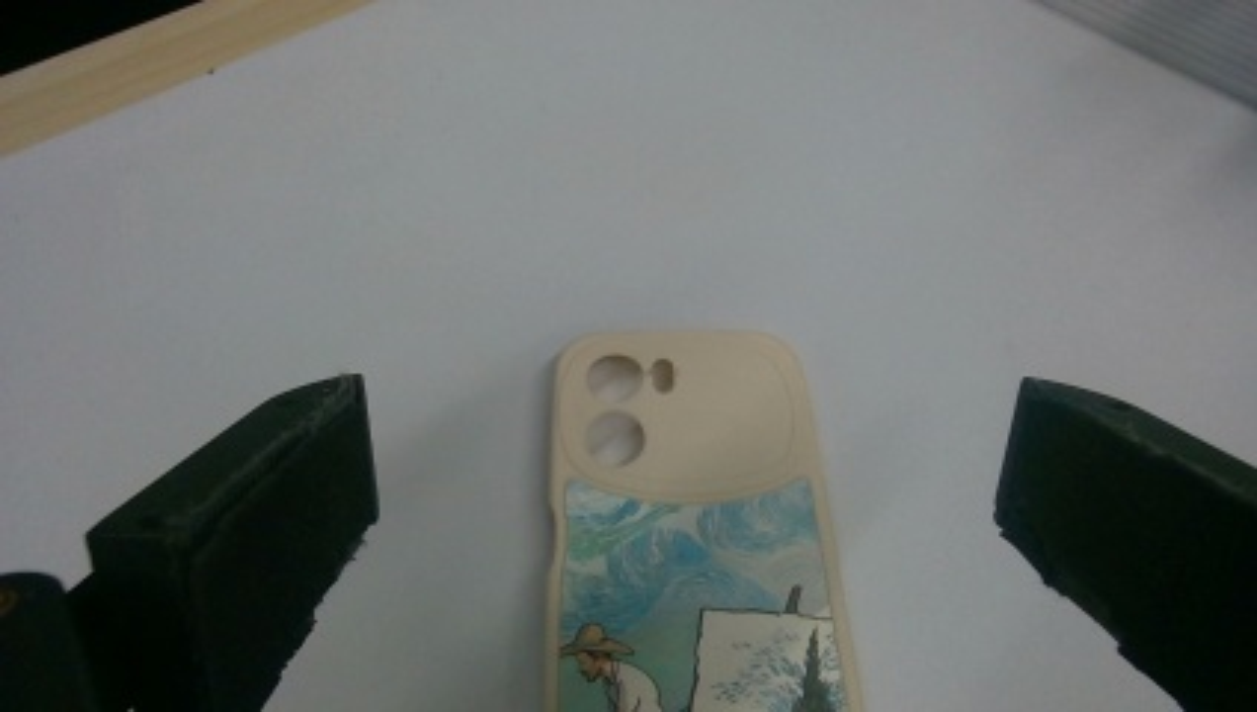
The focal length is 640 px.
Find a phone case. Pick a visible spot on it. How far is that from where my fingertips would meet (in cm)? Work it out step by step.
Where the fingertips would meet: at (687, 393), depth ~ 11.2 cm
Phone case: at (689, 520), depth ~ 19.0 cm
Ahead = object depth - fingertip depth = 19.0 - 11.2 = 7.8 cm
Right of the fingertips ~ 0.8 cm
Down from the fingertips ~ 4.2 cm
Distance = sqrt(ahead**2 + right**2 + down**2) = sqrt(7.8**2 + 0.8**2 + 4.2**2) = 8.9 cm
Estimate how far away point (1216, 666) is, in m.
0.063
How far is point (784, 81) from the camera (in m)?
0.303
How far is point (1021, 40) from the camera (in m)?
0.323
